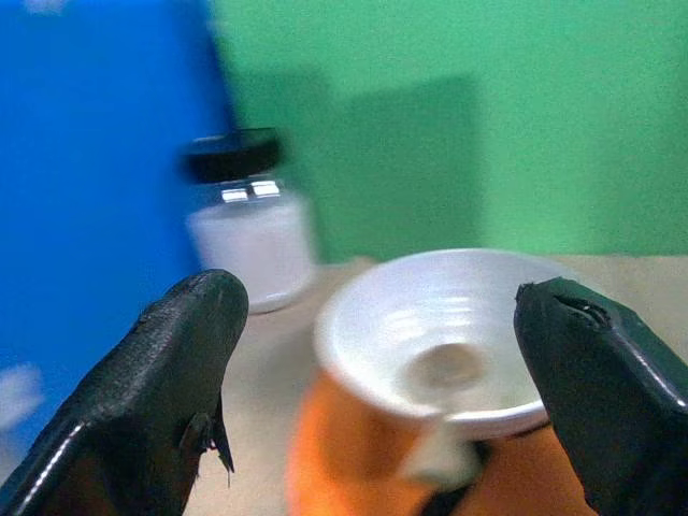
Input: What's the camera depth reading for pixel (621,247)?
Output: 40.4cm
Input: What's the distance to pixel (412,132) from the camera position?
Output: 39.8cm
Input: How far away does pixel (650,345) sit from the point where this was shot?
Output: 6.8cm
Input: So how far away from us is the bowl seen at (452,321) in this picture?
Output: 31.1cm
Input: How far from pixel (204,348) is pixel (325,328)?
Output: 18.6cm
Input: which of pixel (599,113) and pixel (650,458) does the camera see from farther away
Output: pixel (599,113)
